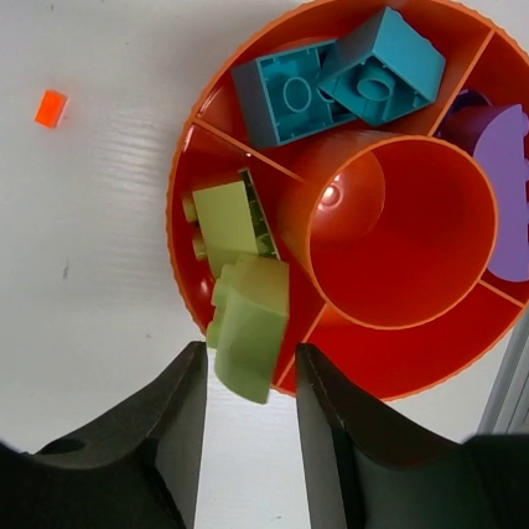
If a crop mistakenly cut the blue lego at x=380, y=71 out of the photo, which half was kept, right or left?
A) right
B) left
B)
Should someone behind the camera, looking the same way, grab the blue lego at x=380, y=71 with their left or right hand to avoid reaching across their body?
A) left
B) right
B)
